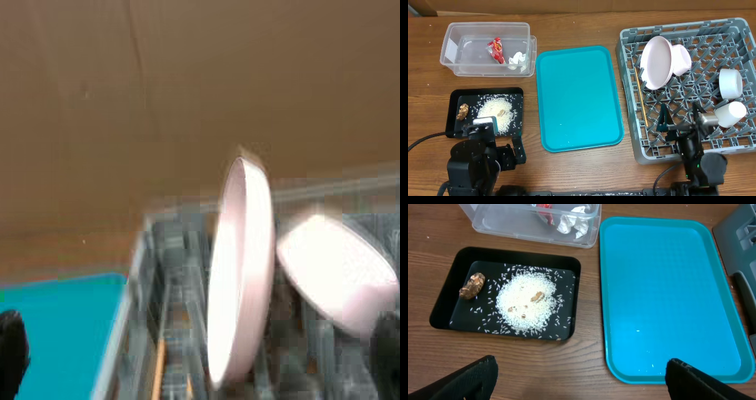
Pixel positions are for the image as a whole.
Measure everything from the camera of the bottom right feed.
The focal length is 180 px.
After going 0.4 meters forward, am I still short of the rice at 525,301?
No.

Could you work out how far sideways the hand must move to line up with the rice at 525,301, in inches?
Left: 4.8 inches.

